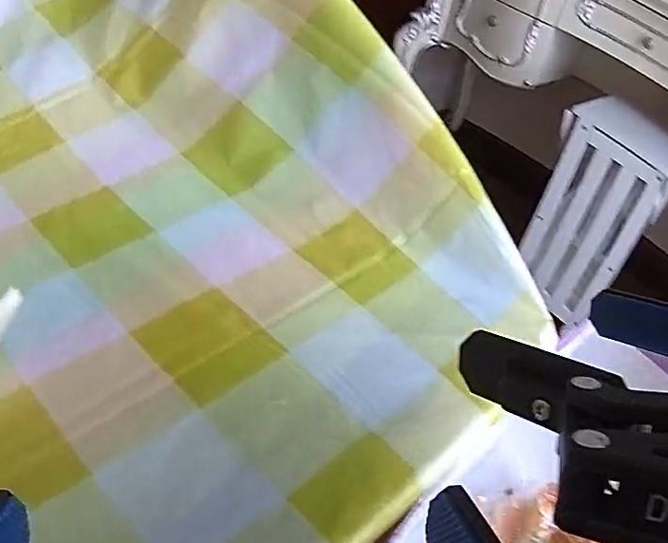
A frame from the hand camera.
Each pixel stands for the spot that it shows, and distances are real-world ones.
Point x=665, y=123 and point x=548, y=72 are 0.32 metres apart.
Looking at point x=548, y=72 and point x=243, y=498, what sits nearer the lens is point x=243, y=498.
The distance from the camera to point x=364, y=456 comes out to 0.25 metres.
From the lens, point x=508, y=29 is about 1.28 metres away.
